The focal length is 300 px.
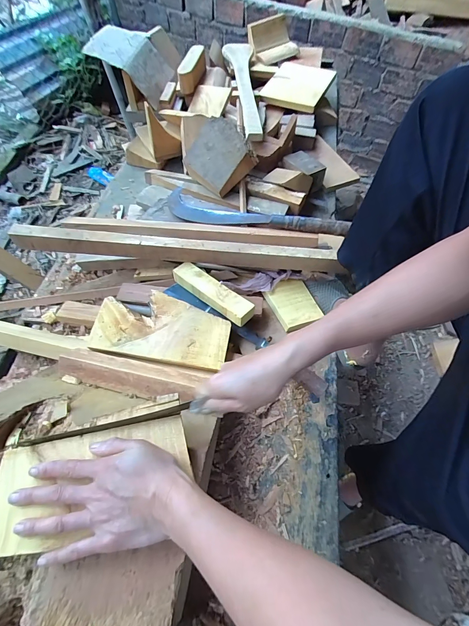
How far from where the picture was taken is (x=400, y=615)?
159 millimetres

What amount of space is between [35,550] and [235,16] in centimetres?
227.1

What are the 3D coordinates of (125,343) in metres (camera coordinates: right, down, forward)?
(-0.195, 0.055, 0.536)

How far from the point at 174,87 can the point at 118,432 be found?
3.526 ft

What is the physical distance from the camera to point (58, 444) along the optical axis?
13.78 inches

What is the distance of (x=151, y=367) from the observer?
0.50 metres

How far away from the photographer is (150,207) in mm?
781

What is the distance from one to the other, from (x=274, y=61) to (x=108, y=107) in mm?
1308

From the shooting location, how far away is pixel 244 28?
1664 mm

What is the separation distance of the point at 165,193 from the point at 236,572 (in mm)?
792

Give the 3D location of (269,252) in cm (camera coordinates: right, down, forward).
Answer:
(7.2, -12.4, 61.2)

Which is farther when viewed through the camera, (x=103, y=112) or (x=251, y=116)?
(x=103, y=112)

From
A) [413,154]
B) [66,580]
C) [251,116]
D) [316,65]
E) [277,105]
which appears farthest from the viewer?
[316,65]

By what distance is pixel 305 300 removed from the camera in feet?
2.10

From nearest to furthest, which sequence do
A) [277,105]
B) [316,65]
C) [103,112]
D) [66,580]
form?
[66,580] < [277,105] < [316,65] < [103,112]

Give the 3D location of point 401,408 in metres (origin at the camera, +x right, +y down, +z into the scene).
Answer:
(0.664, 0.381, 1.196)

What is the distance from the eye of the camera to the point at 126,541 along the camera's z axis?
0.950ft

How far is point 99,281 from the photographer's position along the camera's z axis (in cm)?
67.9

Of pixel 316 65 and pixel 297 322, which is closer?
pixel 297 322

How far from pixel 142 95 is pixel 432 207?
34.77 inches

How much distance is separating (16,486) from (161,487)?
16.9 cm

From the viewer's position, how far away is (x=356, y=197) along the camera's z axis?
1671 millimetres

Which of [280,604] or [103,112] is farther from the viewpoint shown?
[103,112]
